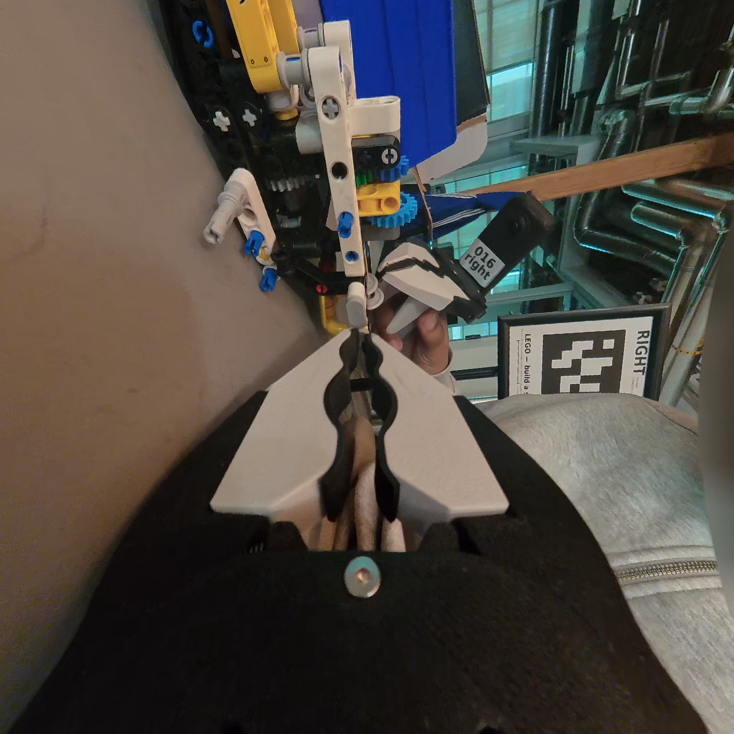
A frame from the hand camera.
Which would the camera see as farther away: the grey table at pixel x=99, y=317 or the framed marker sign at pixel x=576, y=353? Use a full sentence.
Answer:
Depth comparison of the grey table at pixel x=99, y=317 and the framed marker sign at pixel x=576, y=353: the farther is the framed marker sign.
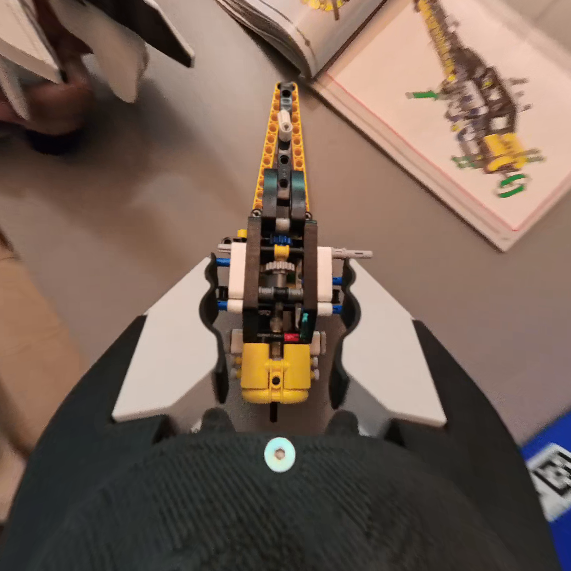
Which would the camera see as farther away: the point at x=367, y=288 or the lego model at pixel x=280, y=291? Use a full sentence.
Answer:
Depth comparison of the point at x=367, y=288 and the lego model at pixel x=280, y=291: the farther is the lego model at pixel x=280, y=291.
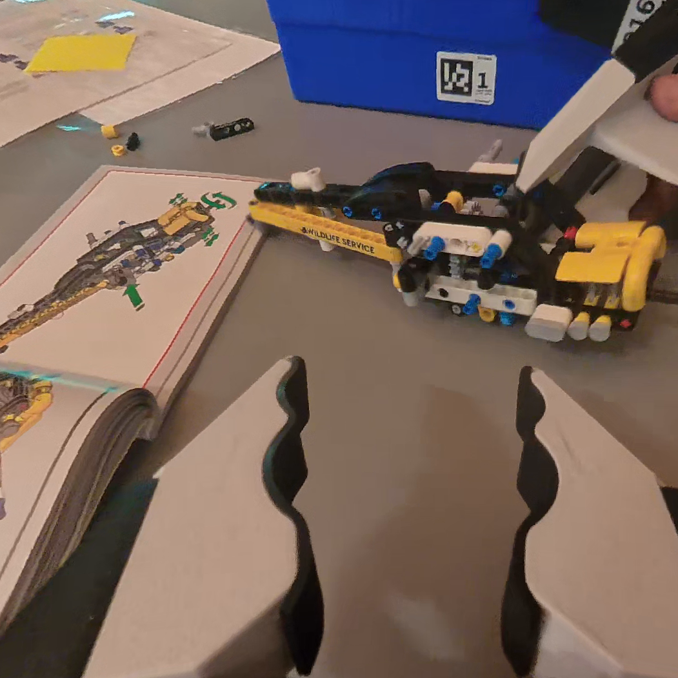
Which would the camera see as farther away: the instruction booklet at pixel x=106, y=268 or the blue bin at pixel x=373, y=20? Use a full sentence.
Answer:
Depth comparison of the instruction booklet at pixel x=106, y=268 and the blue bin at pixel x=373, y=20: the farther is the blue bin.
